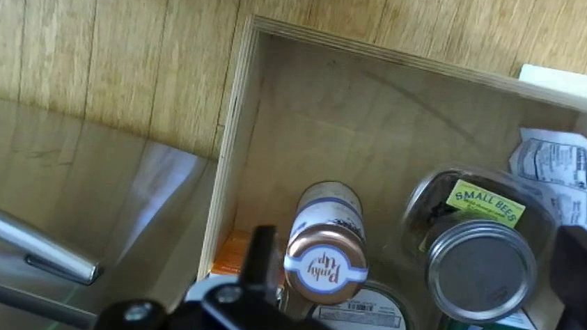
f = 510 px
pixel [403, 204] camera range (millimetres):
520
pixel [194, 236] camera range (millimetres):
715
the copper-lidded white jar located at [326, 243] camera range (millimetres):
391
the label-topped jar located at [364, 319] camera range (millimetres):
485
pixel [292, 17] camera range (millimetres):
1007
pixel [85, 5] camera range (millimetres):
1040
